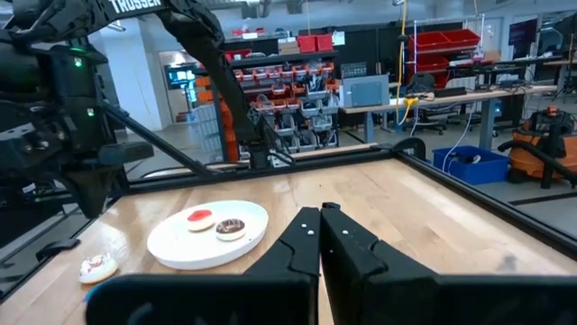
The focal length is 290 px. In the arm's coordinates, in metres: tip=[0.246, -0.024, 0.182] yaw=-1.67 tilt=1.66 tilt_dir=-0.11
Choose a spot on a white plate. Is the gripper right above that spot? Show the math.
White plate: pixel (187, 249)
Going straight down, the gripper lands: below the picture
Error right in the picture: about -0.190 m
Error up in the picture: about 0.297 m
Picture right, in the arm's axes = (cos(yaw), sin(yaw)) = (cos(-1.67), sin(-1.67)) = (-0.099, -0.995)
Picture up, in the arm's axes = (-sin(yaw), cos(yaw)) = (0.995, -0.099)
Move = error right * picture right + error up * picture up = -0.190 * (-0.099, -0.995) + 0.297 * (0.995, -0.099) = (0.314, 0.160) m
Target = tip + move = (0.246, -0.024) + (0.314, 0.160) = (0.560, 0.136) m
Length of the move = sqrt(0.314^2 + 0.160^2) = 0.352 m
Lined up (within 0.02 m)? 0.352 >= 0.02, so no
